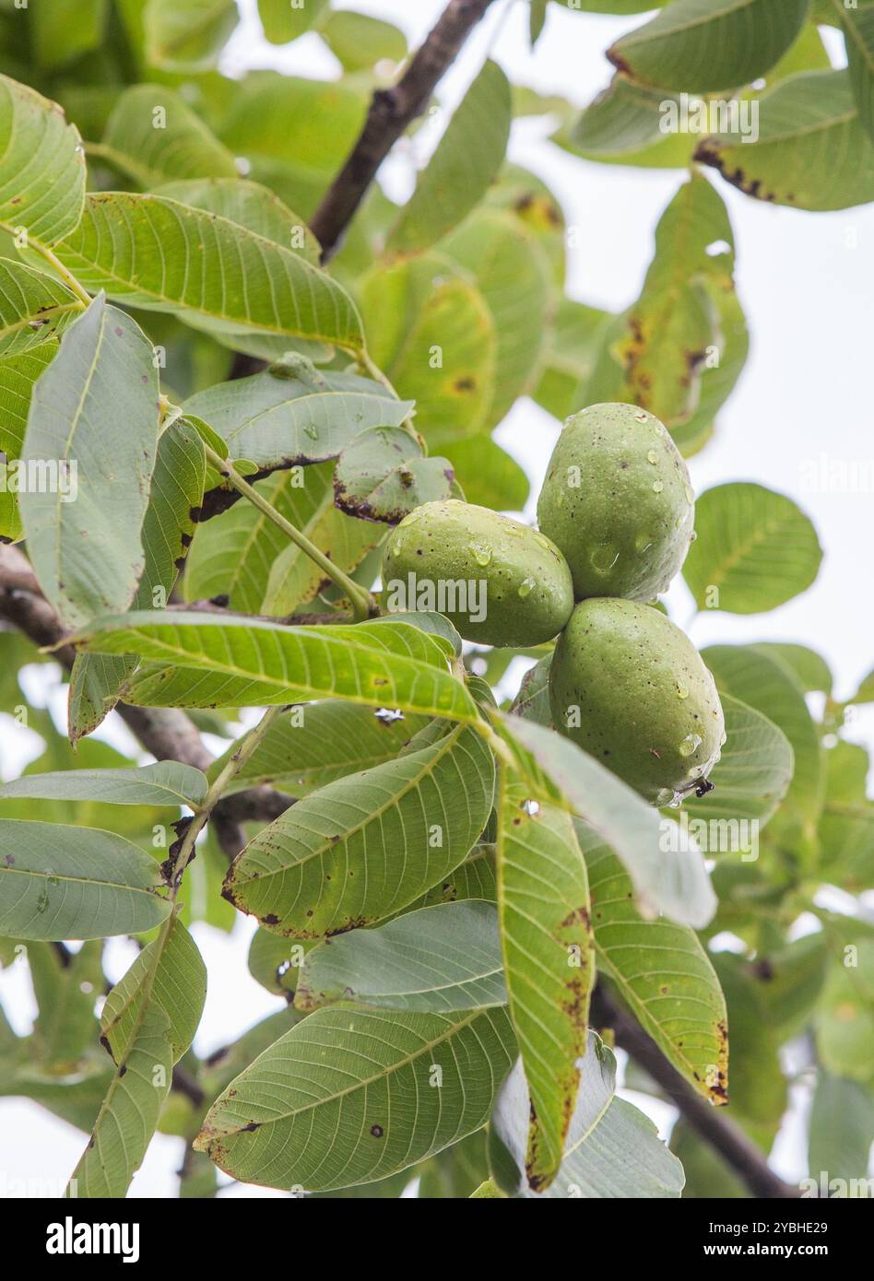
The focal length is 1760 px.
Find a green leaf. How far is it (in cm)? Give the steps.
Location: (544, 963)
Edge pixels: (513, 775), (548, 1186)
Size in the image = √((548 − 513)² + (1186 − 775)²) = 412 px
Physical size ≈ 8.2 cm
Depth = focal length × physical size / size in the image = 1760 × 8.2 / 412 = 35.0 cm
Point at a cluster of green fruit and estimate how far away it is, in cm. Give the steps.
Location: (608, 585)
Edge pixels: (555, 447), (682, 793)
Size in the image = √((682 − 555)² + (793 − 447)²) = 369 px
Physical size ≈ 8.7 cm
Depth = focal length × physical size / size in the image = 1760 × 8.7 / 369 = 41.5 cm
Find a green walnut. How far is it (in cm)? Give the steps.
Location: (637, 697)
Edge pixels: (578, 605), (702, 794)
Size in the image = √((702 − 578)² + (794 − 605)²) = 226 px
Physical size ≈ 5.2 cm
Depth = focal length × physical size / size in the image = 1760 × 5.2 / 226 = 40.5 cm
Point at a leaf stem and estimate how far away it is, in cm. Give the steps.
Location: (298, 538)
Edge pixels: (204, 447), (375, 614)
Size in the image = √((375 − 204)² + (614 − 447)²) = 239 px
Physical size ≈ 5.7 cm
Depth = focal length × physical size / size in the image = 1760 × 5.7 / 239 = 42.0 cm
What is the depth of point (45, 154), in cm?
40.2
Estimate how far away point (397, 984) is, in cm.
38.0
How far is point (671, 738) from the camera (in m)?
0.40
